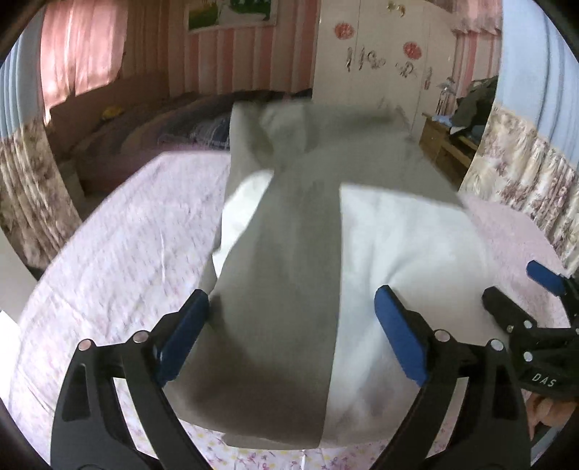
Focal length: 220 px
Q: Distance from camera to the surface at <354, 124> minus distance to the surface at <419, 175>: what is it?
A. 13 cm
B. 4 cm
C. 7 cm
A: B
Q: What's the distance between the wooden shelf at <449, 144> and the surface at <354, 124>?
A. 84 cm
B. 45 cm
C. 159 cm
A: C
Q: Taking depth into account, what's the distance between the surface at <409, 93> and the surface at <241, 42>?
A. 480 cm
B. 219 cm
A: B
Q: Check if the wooden shelf at <449, 144> is closer to camera than the surface at <254, 47>.
A. No
B. Yes
A: B
Q: Depth estimate for the surface at <409, 93>, please.
A. 116 cm
B. 185 cm
A: B
Q: Okay, the surface at <415, 284> versus the surface at <241, 42>: which one's closer to the camera?
A. the surface at <241, 42>
B. the surface at <415, 284>
A: B
Q: Distance of the surface at <327, 52> from the lens?
A. 38 cm
B. 173 cm
C. 81 cm
A: B
